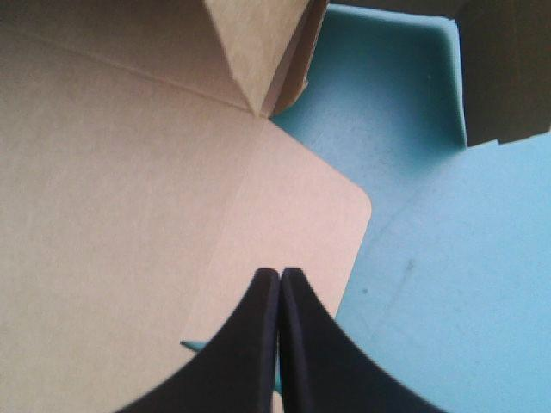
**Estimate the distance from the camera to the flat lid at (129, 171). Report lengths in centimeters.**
32.3

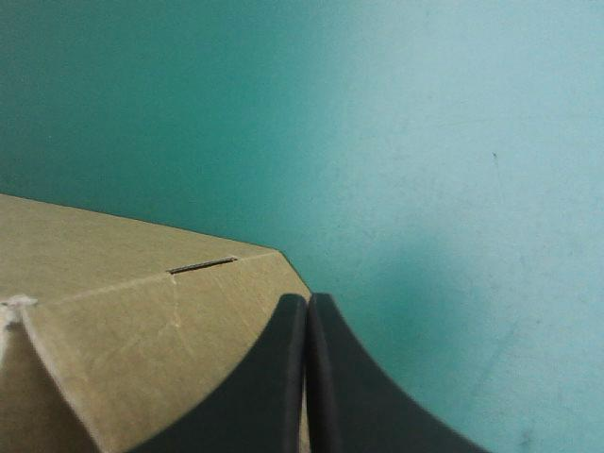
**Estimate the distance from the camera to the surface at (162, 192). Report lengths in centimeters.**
29.2

